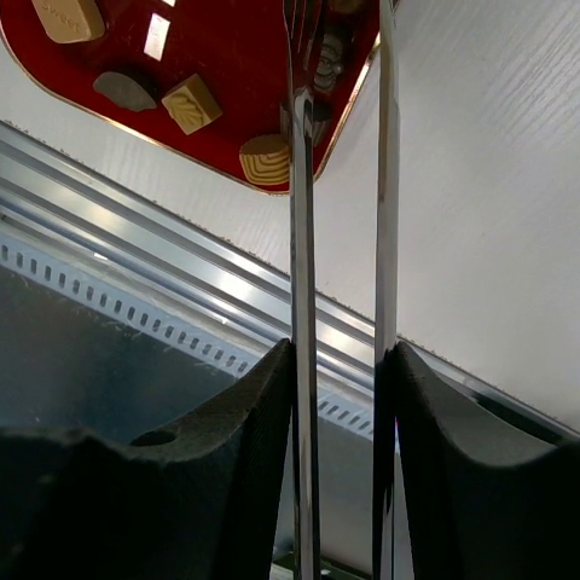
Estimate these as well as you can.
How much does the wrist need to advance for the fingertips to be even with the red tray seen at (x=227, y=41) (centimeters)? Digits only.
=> 15.4
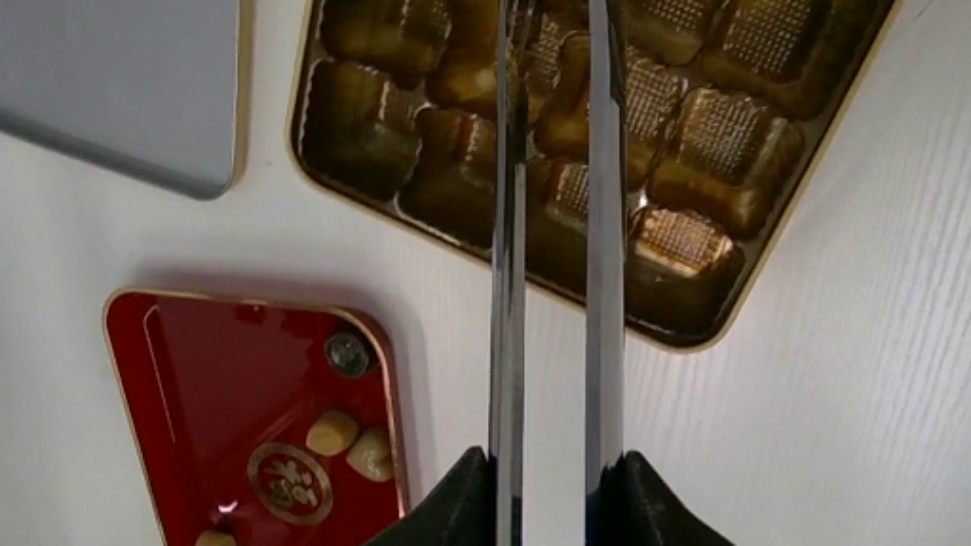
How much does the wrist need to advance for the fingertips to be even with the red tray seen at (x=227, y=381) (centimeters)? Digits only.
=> 17.5
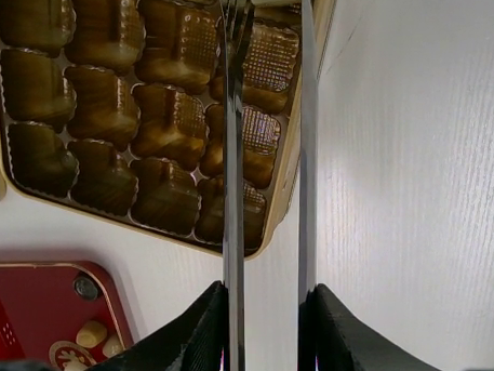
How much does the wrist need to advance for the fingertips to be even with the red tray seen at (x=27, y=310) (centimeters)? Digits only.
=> 12.0
